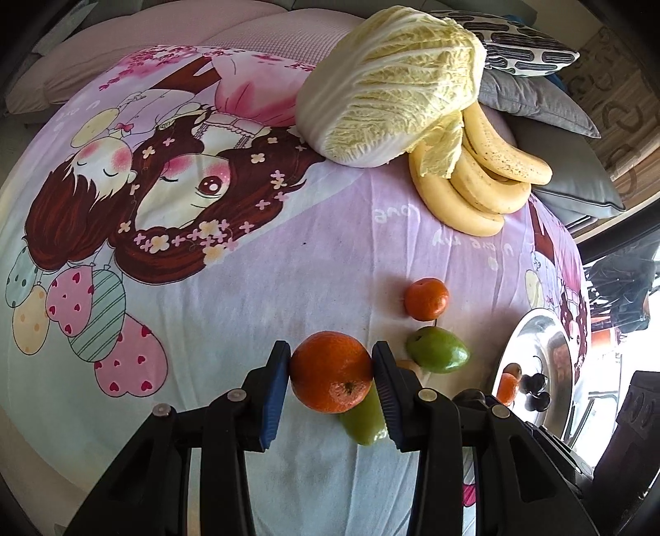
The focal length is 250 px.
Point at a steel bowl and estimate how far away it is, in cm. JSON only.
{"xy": [537, 345], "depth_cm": 24.2}
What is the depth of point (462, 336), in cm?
20.8
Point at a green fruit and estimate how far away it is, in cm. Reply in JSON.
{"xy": [432, 346], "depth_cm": 17.2}
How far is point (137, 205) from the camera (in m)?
0.16
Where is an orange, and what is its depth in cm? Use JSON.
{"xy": [331, 374], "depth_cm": 10.0}
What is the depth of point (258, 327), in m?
0.17
